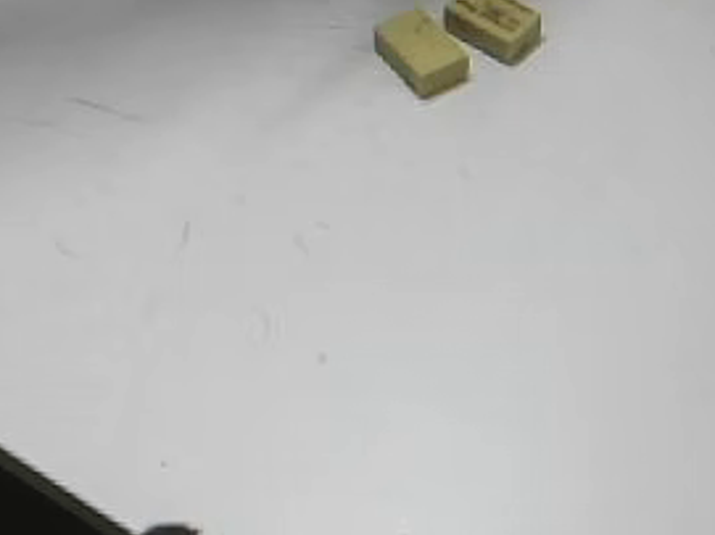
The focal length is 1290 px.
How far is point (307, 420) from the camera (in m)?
0.391
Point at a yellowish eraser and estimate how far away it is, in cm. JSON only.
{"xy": [412, 46], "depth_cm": 47.4}
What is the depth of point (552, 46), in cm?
49.3
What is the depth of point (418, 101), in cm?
47.2
